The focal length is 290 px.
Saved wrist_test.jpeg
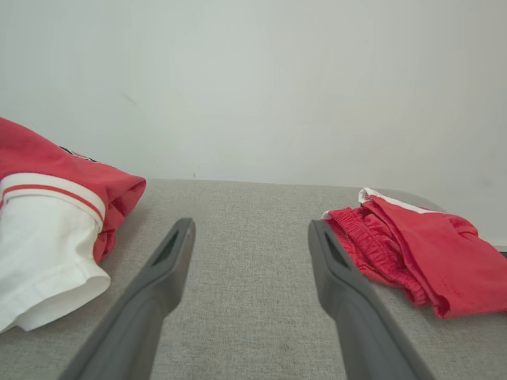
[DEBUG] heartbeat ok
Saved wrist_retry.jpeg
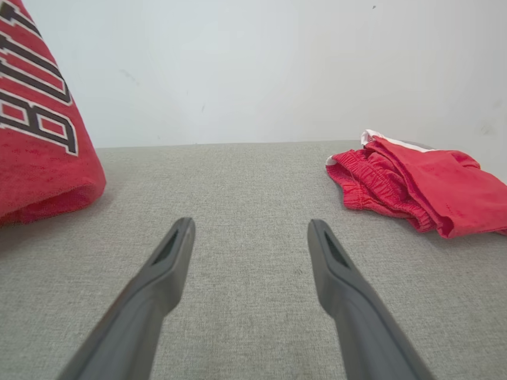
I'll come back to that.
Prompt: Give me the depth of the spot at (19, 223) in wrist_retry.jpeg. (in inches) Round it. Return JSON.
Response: {"value_in": 10}

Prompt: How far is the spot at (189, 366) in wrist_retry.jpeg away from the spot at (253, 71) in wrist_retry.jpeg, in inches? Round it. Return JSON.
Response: {"value_in": 24}

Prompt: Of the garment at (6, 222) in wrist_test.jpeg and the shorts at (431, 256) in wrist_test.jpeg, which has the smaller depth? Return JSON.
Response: {"value": "garment"}

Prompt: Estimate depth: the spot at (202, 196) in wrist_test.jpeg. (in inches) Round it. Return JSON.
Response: {"value_in": 15}

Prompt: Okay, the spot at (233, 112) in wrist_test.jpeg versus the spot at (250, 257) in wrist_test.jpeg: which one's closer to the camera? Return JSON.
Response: {"value": "spot at (250, 257) in wrist_test.jpeg"}

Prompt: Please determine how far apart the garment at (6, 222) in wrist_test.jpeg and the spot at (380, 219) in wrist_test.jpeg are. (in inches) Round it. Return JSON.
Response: {"value_in": 12}

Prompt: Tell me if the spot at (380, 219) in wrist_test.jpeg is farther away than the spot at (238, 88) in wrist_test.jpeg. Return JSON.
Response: {"value": false}

